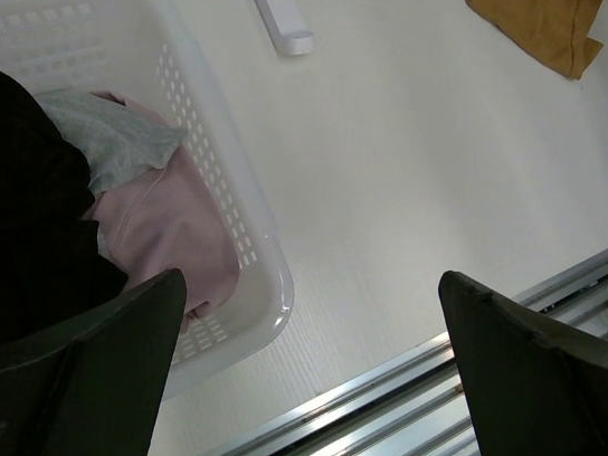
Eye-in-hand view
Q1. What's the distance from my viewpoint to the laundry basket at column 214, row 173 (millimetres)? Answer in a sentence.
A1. In this image, the depth of the laundry basket at column 214, row 173 is roughly 280 millimetres.

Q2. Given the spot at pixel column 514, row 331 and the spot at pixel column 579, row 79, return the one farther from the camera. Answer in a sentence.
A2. Of the spot at pixel column 514, row 331 and the spot at pixel column 579, row 79, the one farther from the camera is the spot at pixel column 579, row 79.

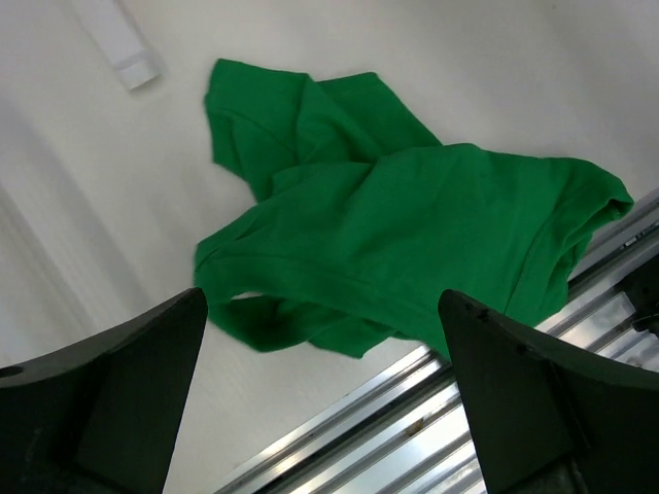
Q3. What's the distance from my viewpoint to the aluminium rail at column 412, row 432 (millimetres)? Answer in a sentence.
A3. In this image, the depth of the aluminium rail at column 412, row 432 is roughly 322 millimetres.

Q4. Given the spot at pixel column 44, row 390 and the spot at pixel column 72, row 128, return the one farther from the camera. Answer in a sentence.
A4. Of the spot at pixel column 44, row 390 and the spot at pixel column 72, row 128, the one farther from the camera is the spot at pixel column 72, row 128.

